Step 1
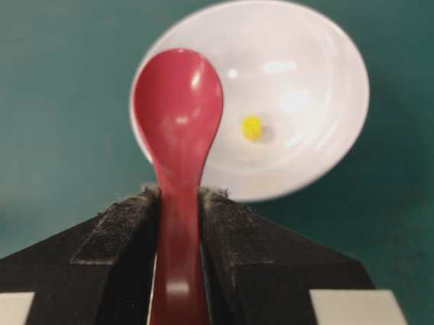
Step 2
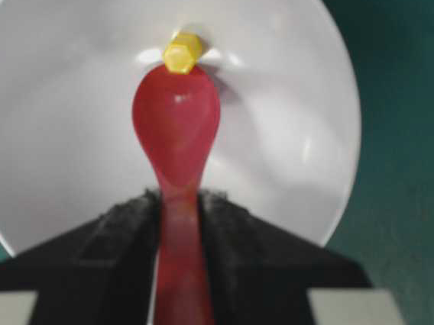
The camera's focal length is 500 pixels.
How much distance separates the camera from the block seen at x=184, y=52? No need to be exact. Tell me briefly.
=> It's roughly 20 cm from the lens.
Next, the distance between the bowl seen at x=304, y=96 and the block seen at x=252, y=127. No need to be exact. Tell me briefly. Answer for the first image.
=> They're about 5 cm apart.
